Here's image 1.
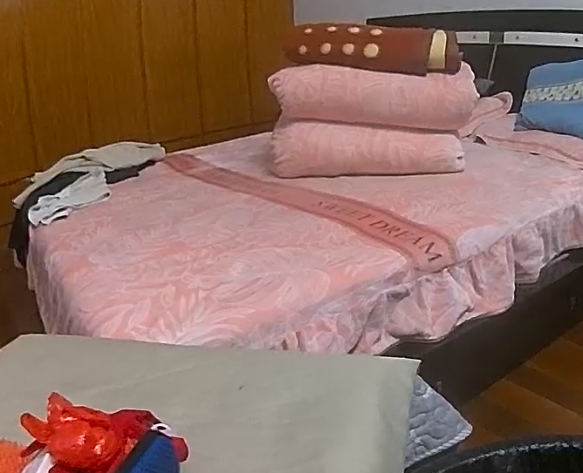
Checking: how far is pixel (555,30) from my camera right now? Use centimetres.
204 centimetres
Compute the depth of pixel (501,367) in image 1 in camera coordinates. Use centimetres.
130 centimetres
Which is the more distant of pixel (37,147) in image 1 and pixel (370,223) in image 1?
Pixel (37,147) in image 1
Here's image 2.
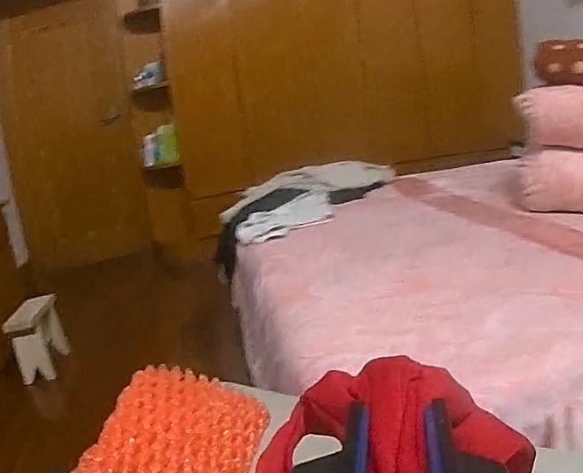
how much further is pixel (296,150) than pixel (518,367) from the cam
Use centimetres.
263 centimetres
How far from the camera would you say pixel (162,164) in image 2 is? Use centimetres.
327 centimetres
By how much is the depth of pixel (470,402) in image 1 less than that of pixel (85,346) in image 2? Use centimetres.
104 centimetres
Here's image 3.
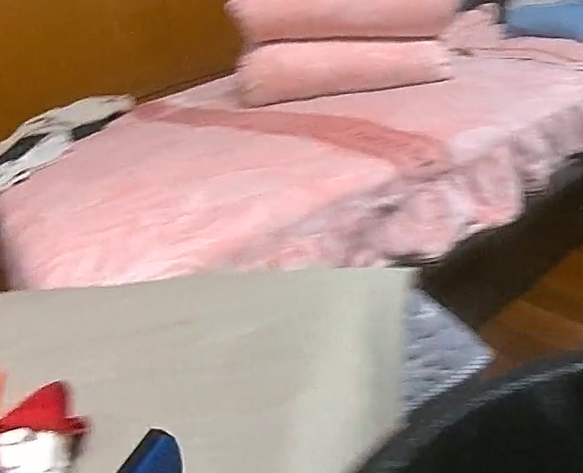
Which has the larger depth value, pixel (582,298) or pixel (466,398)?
Pixel (582,298)
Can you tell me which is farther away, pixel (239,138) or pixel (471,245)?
Pixel (239,138)
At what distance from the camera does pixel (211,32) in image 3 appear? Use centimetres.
349 centimetres
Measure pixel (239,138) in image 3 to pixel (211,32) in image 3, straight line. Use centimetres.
261 centimetres
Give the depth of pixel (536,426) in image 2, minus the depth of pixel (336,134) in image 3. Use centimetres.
-47 centimetres
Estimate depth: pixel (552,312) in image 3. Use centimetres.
113 centimetres
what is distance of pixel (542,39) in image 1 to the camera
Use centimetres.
210 centimetres
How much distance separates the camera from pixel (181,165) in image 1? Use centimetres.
210 centimetres
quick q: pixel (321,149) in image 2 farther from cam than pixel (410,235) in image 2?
Yes
